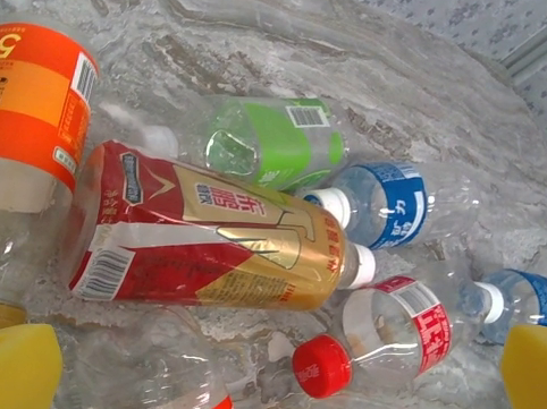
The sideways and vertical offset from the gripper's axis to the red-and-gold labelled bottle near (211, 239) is 3.0 centimeters left and 3.8 centimeters down.
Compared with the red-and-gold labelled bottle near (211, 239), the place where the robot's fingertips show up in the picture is lower.
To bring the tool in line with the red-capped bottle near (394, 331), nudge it right.
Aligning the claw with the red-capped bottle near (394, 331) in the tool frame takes 6.8 centimeters right and 12.0 centimeters down.
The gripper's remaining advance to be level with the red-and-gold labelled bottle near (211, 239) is 10.1 centimeters.
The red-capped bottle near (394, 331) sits 26.1 centimeters from the camera.
